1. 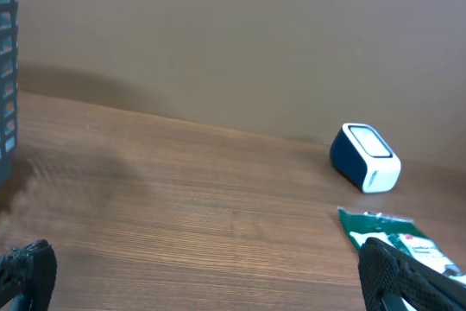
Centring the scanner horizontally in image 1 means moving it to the left.
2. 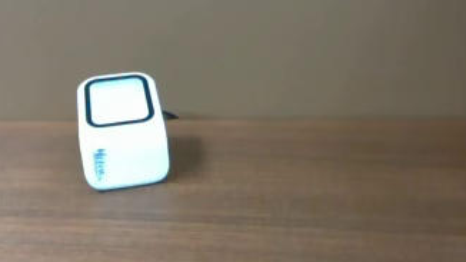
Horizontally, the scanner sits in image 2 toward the left.
